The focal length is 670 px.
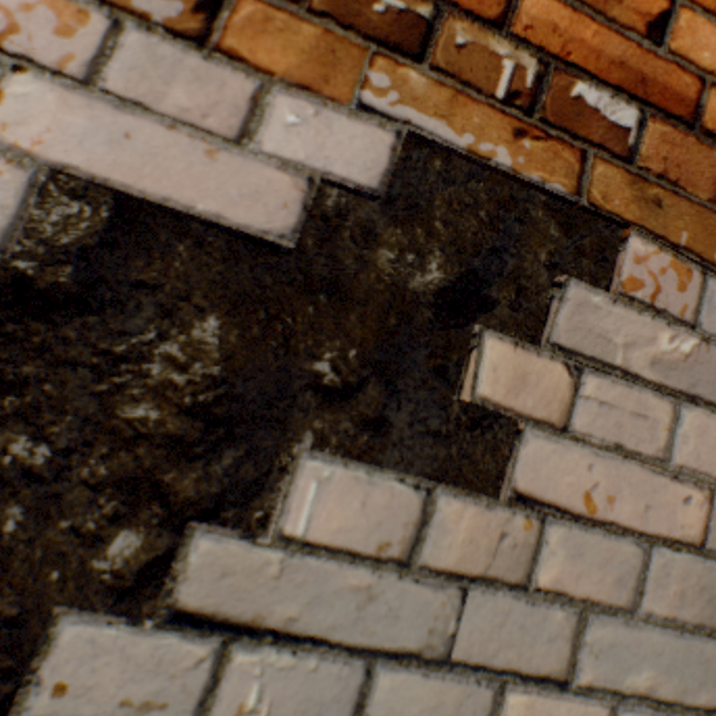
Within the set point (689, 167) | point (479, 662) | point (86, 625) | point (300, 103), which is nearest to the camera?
point (86, 625)

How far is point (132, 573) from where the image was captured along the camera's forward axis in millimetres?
719

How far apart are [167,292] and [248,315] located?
0.27ft

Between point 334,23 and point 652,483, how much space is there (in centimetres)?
69

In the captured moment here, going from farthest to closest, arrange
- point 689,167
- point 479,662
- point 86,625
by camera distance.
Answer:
point 689,167 → point 479,662 → point 86,625

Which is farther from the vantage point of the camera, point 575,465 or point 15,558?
point 575,465

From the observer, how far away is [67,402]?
707mm

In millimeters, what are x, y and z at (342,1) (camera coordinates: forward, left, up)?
(753, 18, 425)

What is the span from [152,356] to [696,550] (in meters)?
0.70

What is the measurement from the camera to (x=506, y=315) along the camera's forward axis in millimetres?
793

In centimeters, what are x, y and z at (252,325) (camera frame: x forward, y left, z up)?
(74, 10, 4)

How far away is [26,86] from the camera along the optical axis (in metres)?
0.68

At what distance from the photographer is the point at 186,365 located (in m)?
0.73

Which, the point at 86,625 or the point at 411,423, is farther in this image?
the point at 411,423

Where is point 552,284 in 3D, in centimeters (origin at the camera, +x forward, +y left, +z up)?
(80, -25, 9)

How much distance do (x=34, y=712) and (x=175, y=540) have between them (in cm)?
16

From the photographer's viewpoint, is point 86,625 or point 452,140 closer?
point 86,625

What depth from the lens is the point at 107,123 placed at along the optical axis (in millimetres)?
694

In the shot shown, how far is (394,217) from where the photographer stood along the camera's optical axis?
2.51ft

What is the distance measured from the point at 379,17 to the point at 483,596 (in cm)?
69

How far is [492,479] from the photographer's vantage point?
79cm

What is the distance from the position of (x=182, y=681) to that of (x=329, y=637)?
139 mm

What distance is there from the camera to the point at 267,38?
2.43 feet
